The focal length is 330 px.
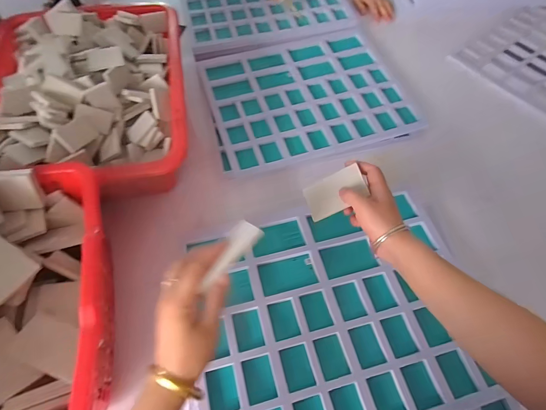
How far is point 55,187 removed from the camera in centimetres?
47.7

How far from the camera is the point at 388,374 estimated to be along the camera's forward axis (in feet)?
1.477

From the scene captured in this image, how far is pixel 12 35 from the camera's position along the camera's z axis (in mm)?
645

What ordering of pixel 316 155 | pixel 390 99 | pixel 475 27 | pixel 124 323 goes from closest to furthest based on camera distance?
pixel 124 323 → pixel 316 155 → pixel 390 99 → pixel 475 27

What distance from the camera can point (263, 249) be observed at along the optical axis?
0.538 meters

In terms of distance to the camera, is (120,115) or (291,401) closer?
(291,401)

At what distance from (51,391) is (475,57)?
103.3 centimetres

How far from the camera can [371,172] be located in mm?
457

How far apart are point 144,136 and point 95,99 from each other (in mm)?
94

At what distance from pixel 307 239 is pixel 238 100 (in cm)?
36.1

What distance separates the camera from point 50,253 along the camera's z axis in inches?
17.58

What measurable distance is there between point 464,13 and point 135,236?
42.76 inches

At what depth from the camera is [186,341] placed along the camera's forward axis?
317mm

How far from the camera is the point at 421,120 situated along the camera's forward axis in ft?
2.348

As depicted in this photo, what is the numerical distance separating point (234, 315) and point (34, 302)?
0.861 ft

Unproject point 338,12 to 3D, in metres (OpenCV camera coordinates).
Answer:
(0.170, -0.494, 0.850)

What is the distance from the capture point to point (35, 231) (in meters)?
0.455

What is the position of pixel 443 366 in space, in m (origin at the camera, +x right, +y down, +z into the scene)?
(0.233, 0.221, 0.451)

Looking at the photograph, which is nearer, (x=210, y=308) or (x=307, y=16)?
(x=210, y=308)

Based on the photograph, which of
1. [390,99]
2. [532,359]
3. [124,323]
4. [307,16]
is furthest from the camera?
[307,16]

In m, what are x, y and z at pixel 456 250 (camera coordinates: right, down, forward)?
(0.303, 0.074, 0.544)

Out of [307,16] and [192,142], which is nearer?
[192,142]

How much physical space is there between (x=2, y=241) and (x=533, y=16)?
4.310 ft
